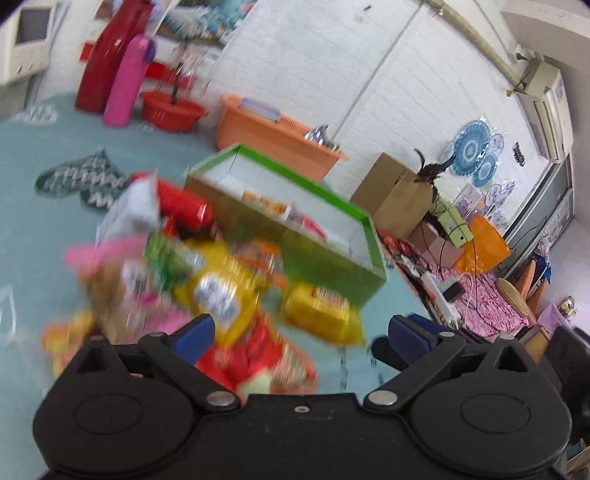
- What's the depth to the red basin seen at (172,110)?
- ~47.8cm
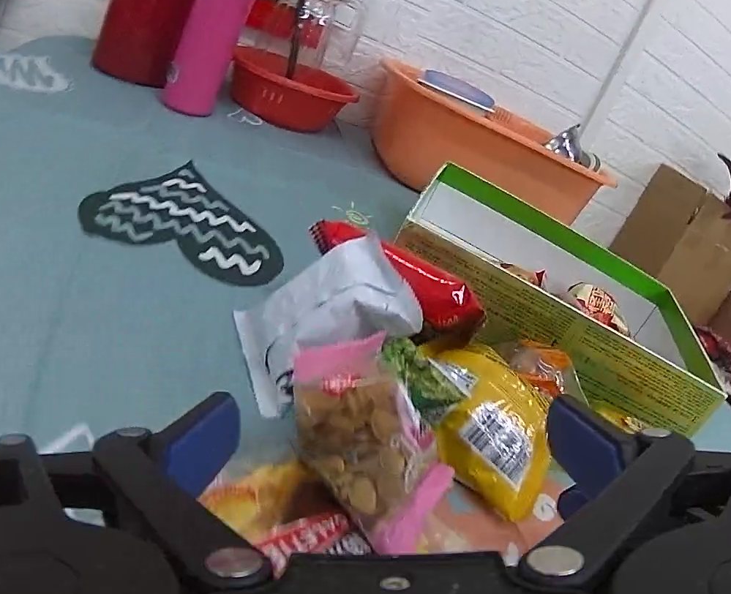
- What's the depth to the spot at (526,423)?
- ~27.1cm
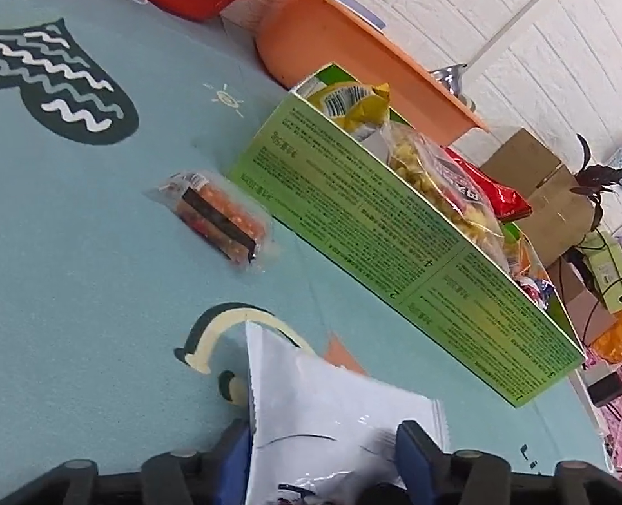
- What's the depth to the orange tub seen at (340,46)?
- ~49.1cm
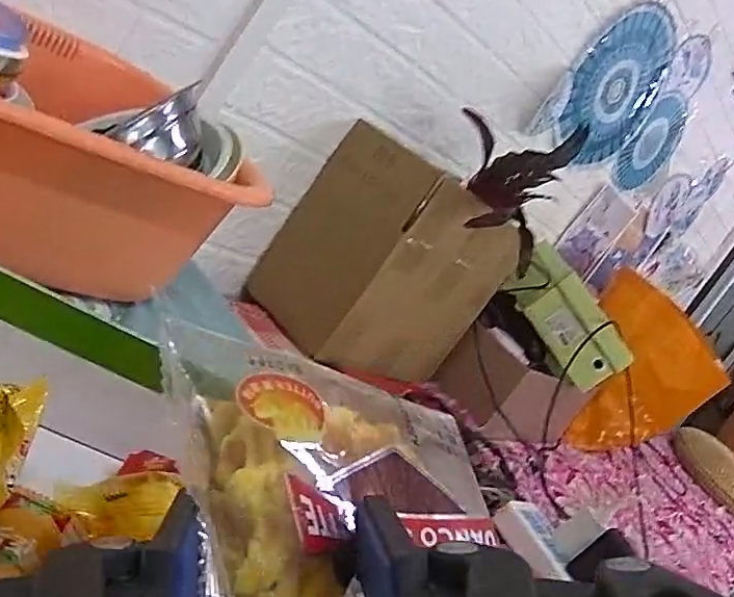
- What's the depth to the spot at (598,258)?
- ~151.0cm
